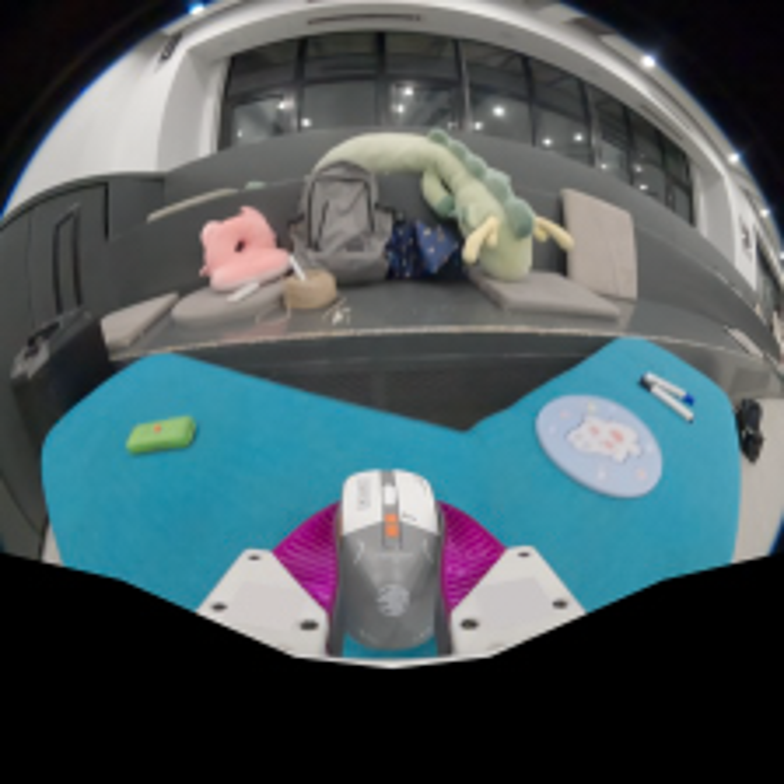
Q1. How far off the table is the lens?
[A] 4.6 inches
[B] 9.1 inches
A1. [B]

